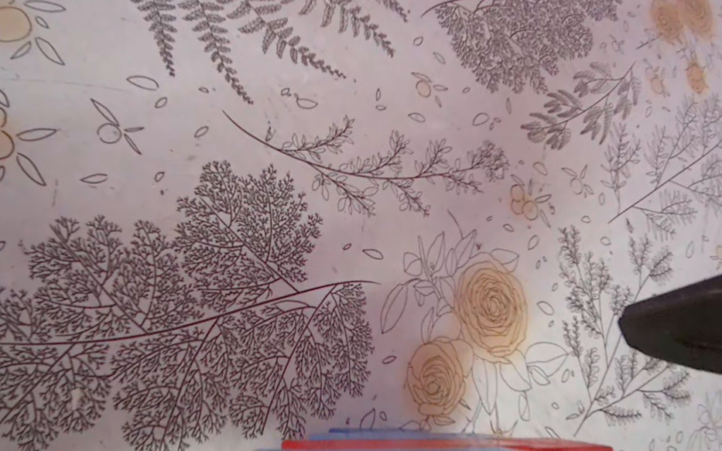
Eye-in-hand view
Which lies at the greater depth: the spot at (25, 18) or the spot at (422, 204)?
the spot at (422, 204)

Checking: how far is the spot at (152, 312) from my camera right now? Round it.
16 cm

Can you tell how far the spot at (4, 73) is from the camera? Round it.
15 cm

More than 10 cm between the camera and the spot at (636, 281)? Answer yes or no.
yes

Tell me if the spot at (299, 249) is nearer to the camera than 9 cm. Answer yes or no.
no

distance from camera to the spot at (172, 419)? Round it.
15 cm

